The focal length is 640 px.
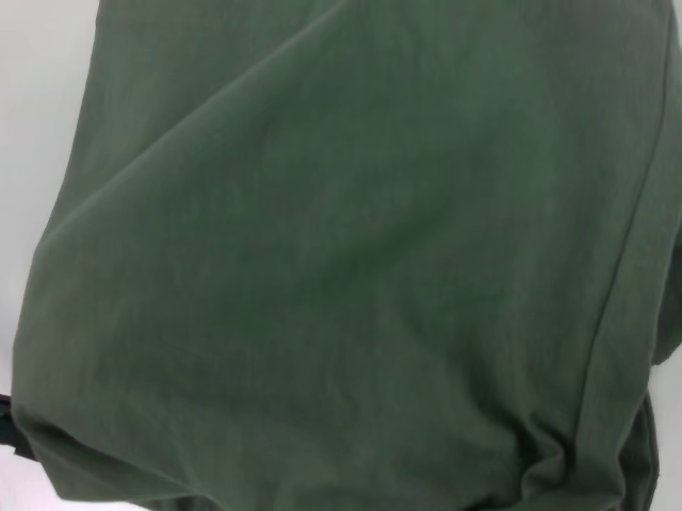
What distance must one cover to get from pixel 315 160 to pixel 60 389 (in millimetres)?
144

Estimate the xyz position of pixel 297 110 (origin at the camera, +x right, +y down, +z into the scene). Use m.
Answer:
(-0.021, -0.063, 0.274)

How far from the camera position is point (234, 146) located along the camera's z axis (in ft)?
0.91

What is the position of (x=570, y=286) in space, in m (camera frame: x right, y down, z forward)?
(0.080, 0.011, 0.235)

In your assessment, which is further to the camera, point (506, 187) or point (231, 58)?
point (231, 58)

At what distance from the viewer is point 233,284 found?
10.75 inches

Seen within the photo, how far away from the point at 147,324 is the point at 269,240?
6.2cm

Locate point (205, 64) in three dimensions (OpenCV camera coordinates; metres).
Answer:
(-0.066, -0.090, 0.301)

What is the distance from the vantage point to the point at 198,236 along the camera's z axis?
276mm

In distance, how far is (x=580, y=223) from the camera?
0.769 ft

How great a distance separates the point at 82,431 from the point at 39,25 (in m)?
0.23

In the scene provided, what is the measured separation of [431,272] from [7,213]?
0.24 metres

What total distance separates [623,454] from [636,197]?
0.09 metres

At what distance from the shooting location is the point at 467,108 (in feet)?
0.83

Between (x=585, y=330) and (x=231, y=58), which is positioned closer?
(x=585, y=330)

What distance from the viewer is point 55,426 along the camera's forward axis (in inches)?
11.06

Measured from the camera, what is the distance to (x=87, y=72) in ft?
1.12

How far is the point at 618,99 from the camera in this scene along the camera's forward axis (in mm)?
232

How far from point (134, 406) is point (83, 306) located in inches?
1.89

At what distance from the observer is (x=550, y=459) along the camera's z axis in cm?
23.2

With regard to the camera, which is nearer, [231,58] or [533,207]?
[533,207]
